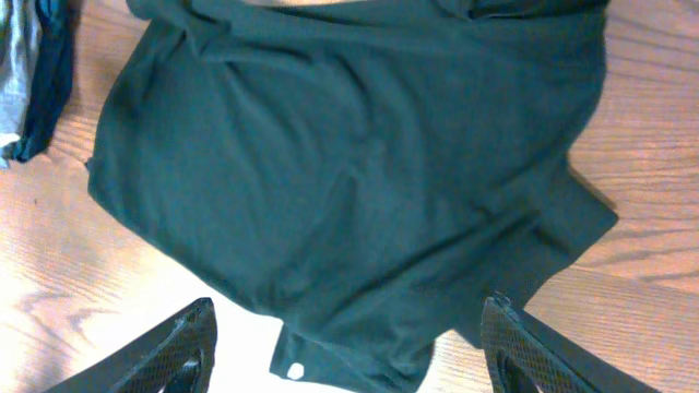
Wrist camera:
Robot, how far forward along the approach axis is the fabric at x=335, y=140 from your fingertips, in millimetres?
323
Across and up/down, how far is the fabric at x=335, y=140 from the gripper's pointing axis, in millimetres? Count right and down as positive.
(-14, 40)
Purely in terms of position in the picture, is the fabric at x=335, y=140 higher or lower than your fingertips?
higher
